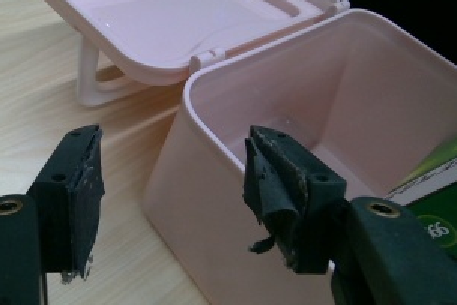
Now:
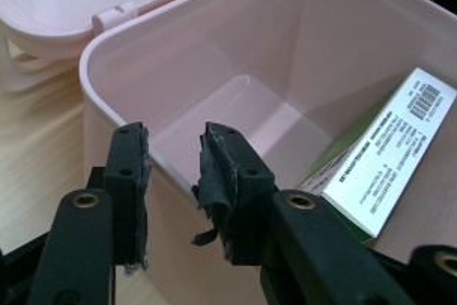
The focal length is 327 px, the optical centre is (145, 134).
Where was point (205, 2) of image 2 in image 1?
[273, 52]
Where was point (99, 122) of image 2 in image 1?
[191, 139]
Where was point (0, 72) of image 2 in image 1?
[84, 88]
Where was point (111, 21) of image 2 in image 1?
[207, 61]
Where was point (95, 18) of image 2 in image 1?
[194, 58]
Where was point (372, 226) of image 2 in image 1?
hidden
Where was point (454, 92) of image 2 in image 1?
out of view
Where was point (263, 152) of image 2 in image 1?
hidden
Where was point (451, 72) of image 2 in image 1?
out of view
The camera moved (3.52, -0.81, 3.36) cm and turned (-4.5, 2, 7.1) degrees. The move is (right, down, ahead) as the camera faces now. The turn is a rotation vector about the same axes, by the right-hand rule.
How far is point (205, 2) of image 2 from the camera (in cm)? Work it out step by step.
In image 1: (273, 52)
Lens distortion: small
Without the rotation = (273, 52) rotated by (4.5, -2, -7.1) degrees = (250, 11)
Disparity in x = 250 - 205 = 45 px
Pixels from centre = 250 - 145 = 105 px
Depth = (focal length * move right - pixels from centre * move ahead) / disparity = (327 * 3.52 - 105 * 3.36) / 45 = (1151.04 - 352.8) / 45 = 798.24 / 45 = 17.7 cm
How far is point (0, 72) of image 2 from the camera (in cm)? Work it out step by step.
In image 1: (84, 88)
Lens distortion: small
Without the rotation = (84, 88) rotated by (4.5, -2, -7.1) degrees = (64, 70)
Disparity in x = 64 - 0 = 64 px
Pixels from centre = 64 - 145 = -81 px
Depth = (focal length * move right - pixels from centre * move ahead) / disparity = (327 * 3.52 - (-81) * 3.36) / 64 = (1151.04 - (-272.16)) / 64 = 1423.2 / 64 = 22.2 cm
